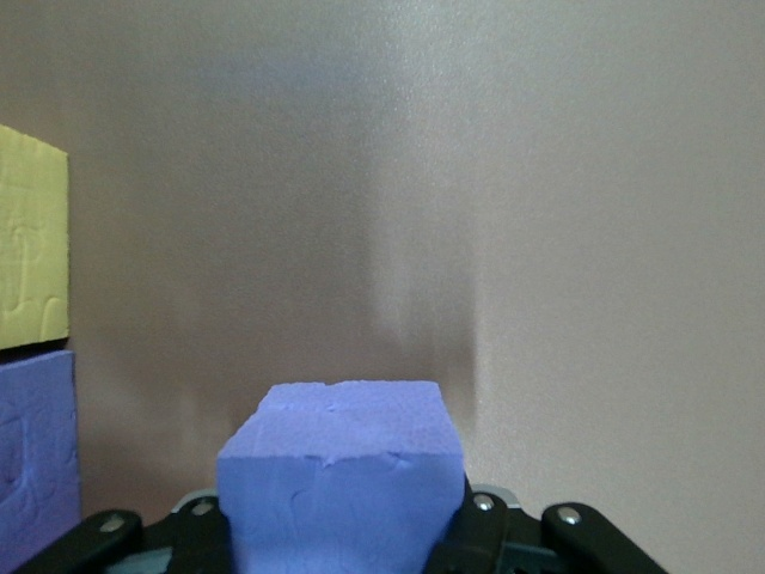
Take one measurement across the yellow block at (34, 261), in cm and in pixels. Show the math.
True size ≈ 6.5 cm
Edges: (34, 138), (34, 342)
Apparent size = 342 - 138 = 204 px
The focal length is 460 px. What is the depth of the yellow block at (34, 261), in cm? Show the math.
Depth = focal length · true size / apparent size = 460 · 6.5 / 204 = 14.7 cm
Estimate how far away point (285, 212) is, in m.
0.168
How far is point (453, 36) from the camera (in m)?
0.171
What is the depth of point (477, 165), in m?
0.173
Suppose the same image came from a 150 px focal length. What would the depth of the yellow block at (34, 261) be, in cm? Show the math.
Depth = focal length · true size / apparent size = 150 · 6.5 / 204 = 4.8 cm
